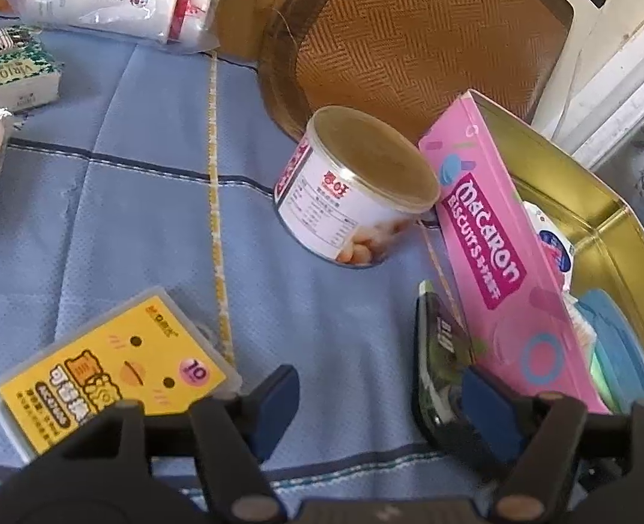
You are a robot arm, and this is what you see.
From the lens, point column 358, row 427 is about 7.2 inches away.
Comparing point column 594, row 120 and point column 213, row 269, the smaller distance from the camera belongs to point column 213, row 269.
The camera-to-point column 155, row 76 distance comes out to 11.0 inches.
